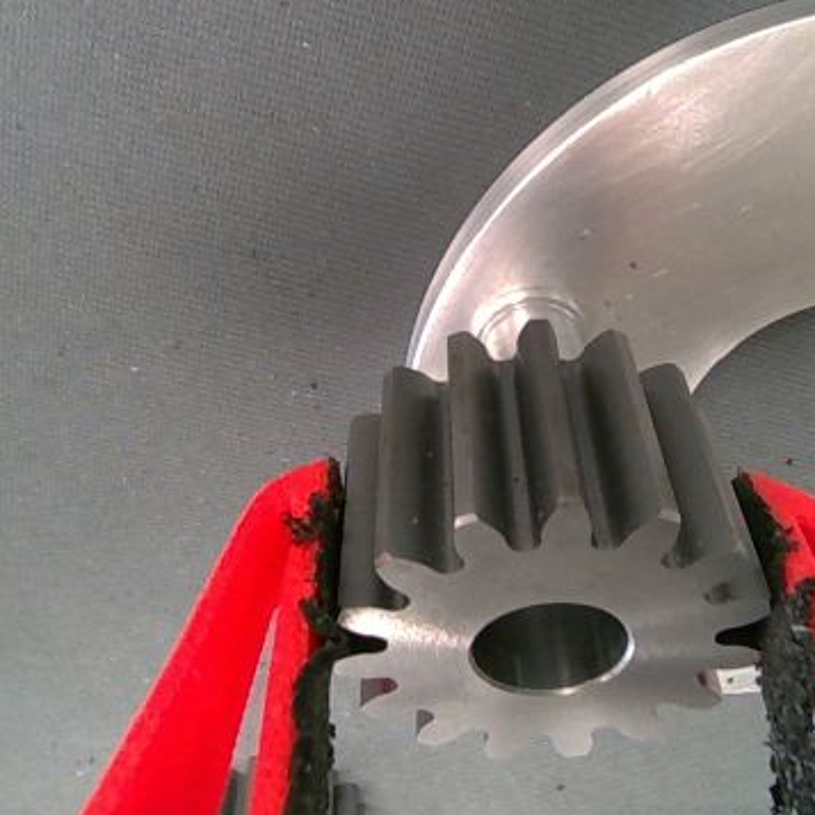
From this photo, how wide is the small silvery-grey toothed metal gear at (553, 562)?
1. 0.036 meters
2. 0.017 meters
1.
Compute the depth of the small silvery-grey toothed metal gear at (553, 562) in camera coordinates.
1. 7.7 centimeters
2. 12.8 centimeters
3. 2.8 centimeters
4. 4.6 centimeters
1.
